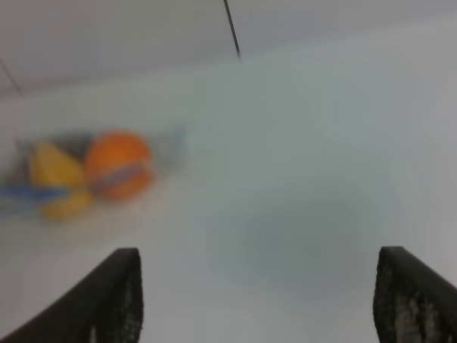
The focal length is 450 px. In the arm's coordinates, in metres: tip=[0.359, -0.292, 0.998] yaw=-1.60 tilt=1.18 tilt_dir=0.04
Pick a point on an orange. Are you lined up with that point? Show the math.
Orange: at (100, 157)
Where the gripper would land if lowered vertically: below the picture
Error right in the picture ≈ -0.208 m
Error up in the picture ≈ 0.315 m
Picture right, in the arm's axes = (cos(yaw), sin(yaw)) = (cos(-1.60), sin(-1.60)) = (-0.029, -1.000)
Picture up, in the arm's axes = (-sin(yaw), cos(yaw)) = (1.000, -0.029)
Move = error right · picture right + error up · picture up = -0.208 · (-0.029, -1.000) + 0.315 · (1.000, -0.029) = (0.321, 0.199) m
New position = tip + move = (0.359, -0.292) + (0.321, 0.199) = (0.680, -0.093) m
Length of the move = √(0.321² + 0.199²) = 0.378 m
Lined up (within 0.02 m)? 0.378 ≥ 0.02, so no
